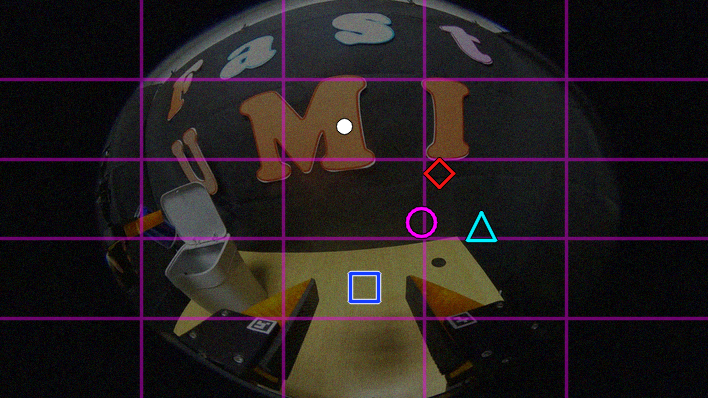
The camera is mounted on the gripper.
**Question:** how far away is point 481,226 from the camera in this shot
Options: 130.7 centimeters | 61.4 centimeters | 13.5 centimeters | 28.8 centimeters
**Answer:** 61.4 centimeters

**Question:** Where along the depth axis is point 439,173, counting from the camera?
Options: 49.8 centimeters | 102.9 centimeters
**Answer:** 49.8 centimeters

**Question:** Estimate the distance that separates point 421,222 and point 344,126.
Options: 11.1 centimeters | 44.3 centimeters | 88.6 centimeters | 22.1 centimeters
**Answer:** 44.3 centimeters

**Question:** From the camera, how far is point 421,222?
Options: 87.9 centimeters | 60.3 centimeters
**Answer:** 60.3 centimeters

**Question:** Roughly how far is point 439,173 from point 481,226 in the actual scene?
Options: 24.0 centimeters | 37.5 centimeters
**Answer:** 37.5 centimeters

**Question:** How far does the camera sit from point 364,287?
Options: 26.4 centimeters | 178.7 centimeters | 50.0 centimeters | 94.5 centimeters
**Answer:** 50.0 centimeters

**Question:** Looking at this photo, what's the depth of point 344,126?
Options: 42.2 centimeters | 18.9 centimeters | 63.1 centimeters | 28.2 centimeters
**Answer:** 42.2 centimeters

